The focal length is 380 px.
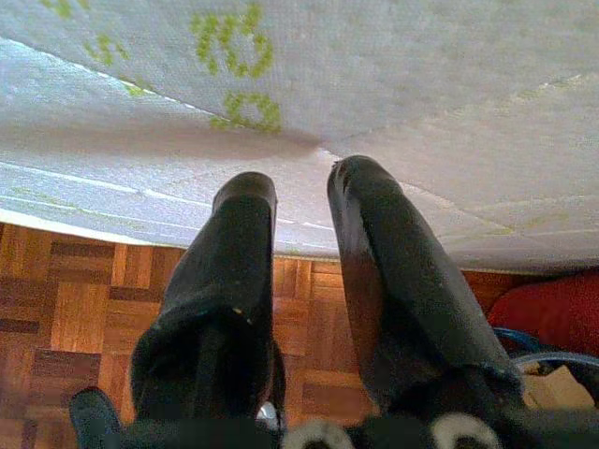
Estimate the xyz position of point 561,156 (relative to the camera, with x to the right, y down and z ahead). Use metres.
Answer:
(0.082, -0.020, 0.118)

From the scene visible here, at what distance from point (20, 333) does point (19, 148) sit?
0.744 metres

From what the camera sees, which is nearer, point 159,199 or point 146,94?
point 146,94

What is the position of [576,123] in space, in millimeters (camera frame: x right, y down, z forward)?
(71, -25, 97)

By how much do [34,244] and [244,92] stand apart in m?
0.808

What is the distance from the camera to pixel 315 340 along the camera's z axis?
0.699 m

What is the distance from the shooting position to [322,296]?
2.317ft

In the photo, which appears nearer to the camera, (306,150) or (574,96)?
(574,96)

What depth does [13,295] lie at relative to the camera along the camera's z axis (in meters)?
0.716

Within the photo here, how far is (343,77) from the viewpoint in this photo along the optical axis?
0.267 feet

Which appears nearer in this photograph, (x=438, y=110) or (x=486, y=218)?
(x=438, y=110)

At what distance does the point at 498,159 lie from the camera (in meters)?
0.123

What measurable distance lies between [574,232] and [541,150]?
7.12 inches

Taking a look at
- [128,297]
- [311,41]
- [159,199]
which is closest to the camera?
[311,41]

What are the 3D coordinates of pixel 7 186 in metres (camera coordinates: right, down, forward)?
(-0.160, -0.019, 0.206)

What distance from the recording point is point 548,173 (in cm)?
13.6

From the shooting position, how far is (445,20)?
6.3 centimetres

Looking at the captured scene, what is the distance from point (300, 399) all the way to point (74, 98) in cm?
69.4

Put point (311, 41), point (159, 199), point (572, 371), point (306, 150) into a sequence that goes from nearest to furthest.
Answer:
point (311, 41)
point (306, 150)
point (159, 199)
point (572, 371)

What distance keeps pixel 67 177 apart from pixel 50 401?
715 millimetres

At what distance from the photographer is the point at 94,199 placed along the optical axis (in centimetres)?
23.3

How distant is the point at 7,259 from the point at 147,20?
85.2 centimetres

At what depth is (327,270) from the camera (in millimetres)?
709
